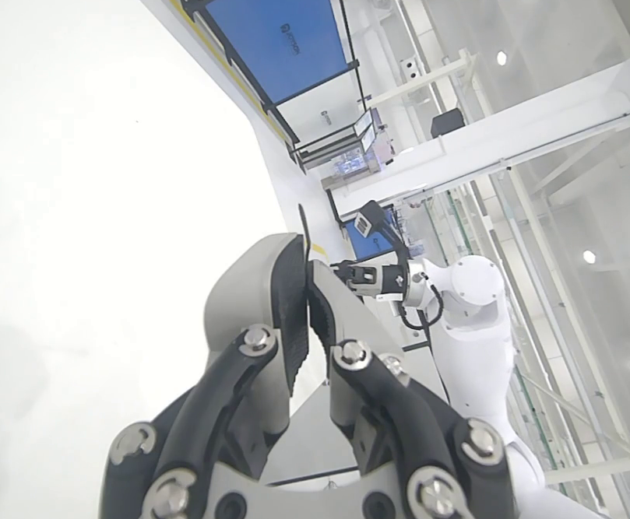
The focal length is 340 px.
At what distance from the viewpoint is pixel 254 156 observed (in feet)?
2.272

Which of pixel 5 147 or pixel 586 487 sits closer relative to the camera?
pixel 5 147

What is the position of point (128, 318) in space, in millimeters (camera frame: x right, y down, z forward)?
(-142, 44, 260)

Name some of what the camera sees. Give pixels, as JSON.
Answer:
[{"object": "zip tie", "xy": [304, 227]}]

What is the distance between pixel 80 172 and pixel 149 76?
0.662 ft

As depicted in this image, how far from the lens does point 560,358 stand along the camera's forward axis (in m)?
4.572

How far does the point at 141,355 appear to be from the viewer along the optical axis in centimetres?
26.1

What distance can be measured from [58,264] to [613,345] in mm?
5228

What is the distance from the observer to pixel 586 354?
426.7 cm

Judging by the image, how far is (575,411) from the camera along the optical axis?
4.413 meters

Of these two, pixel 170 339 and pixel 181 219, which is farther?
pixel 181 219

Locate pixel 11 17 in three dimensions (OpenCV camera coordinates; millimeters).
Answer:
(-216, -172, 230)

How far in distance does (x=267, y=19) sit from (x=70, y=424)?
2398mm

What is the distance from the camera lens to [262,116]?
9.370 ft

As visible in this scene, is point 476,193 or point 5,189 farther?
point 476,193

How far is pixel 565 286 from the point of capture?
14.263ft

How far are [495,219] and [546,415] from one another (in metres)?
2.545

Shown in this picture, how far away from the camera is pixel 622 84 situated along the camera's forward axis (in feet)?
8.442
